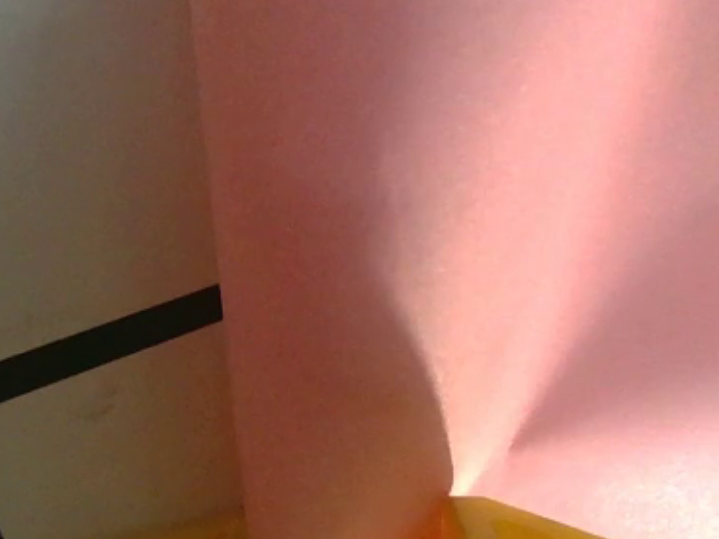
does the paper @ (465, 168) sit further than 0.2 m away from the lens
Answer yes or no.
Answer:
No.
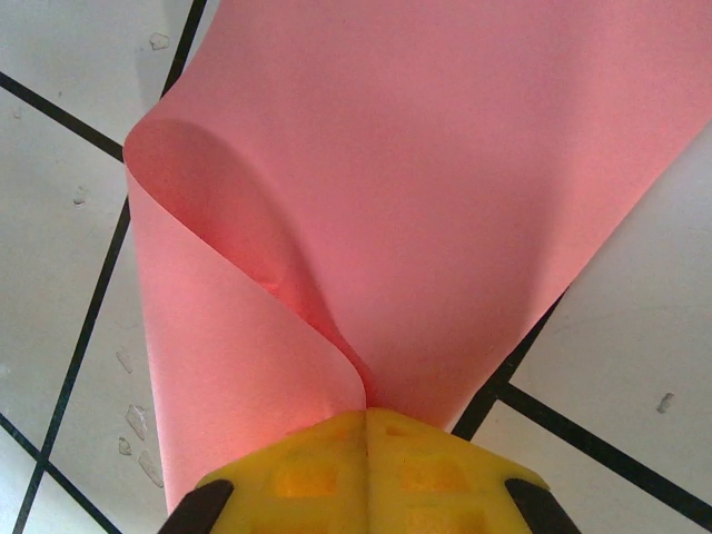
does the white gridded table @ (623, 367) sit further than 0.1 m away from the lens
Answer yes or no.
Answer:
No.
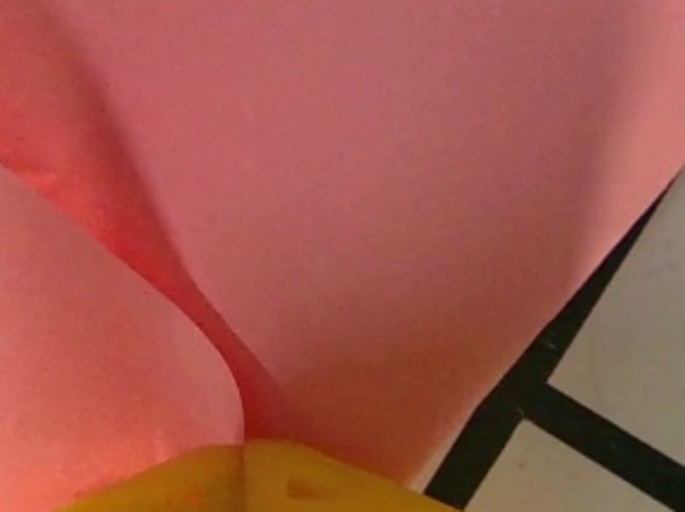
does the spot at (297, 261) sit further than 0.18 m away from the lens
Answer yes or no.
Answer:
No.
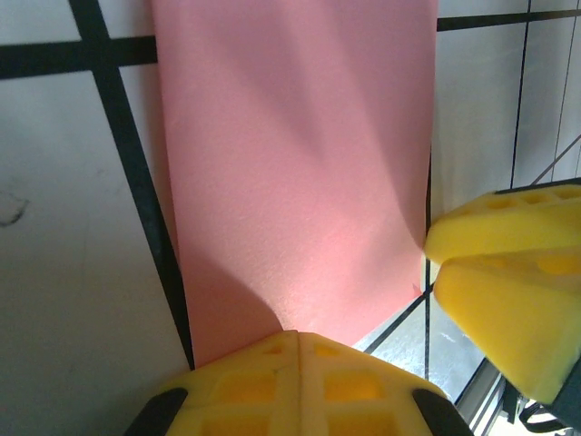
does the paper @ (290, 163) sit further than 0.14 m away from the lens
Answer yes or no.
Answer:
No.
